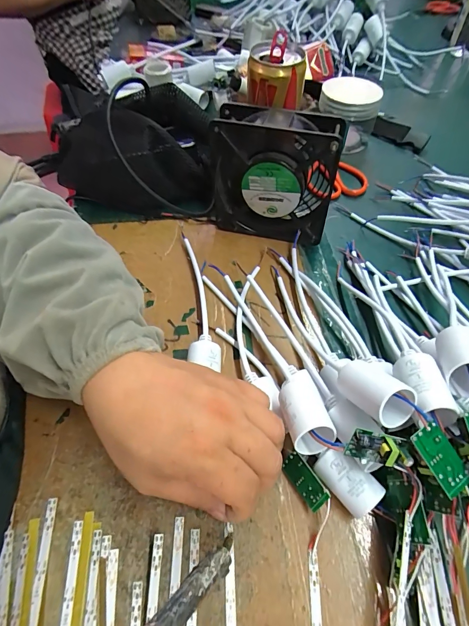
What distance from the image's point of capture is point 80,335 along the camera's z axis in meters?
0.215

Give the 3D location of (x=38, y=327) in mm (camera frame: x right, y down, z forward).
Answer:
(-120, 9, 214)

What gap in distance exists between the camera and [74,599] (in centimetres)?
20.5

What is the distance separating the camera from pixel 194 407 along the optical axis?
0.638 feet

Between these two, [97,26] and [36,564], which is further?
[97,26]

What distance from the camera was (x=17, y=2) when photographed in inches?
39.00

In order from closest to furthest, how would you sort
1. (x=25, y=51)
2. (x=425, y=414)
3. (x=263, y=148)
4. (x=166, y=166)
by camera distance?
(x=425, y=414) → (x=263, y=148) → (x=166, y=166) → (x=25, y=51)

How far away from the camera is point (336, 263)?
1.239ft

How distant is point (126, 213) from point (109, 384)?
284 millimetres

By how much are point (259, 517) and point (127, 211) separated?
1.193ft

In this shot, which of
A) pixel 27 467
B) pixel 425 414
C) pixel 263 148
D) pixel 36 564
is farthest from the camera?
pixel 263 148

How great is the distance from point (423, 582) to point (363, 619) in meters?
0.044

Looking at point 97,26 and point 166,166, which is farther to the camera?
point 97,26

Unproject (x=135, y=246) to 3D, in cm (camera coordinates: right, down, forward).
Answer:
(-11.0, -7.4, 39.0)

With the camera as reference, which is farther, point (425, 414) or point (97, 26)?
point (97, 26)

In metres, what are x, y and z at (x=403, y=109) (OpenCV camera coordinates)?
(0.320, -0.384, 0.643)

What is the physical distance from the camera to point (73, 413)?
0.278 meters

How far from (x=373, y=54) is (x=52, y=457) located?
85.3 centimetres

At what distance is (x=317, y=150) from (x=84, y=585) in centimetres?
36.7

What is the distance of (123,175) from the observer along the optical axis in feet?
1.320

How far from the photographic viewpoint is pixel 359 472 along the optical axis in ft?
0.712

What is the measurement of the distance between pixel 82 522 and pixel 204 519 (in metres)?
0.083

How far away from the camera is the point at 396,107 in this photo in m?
0.643
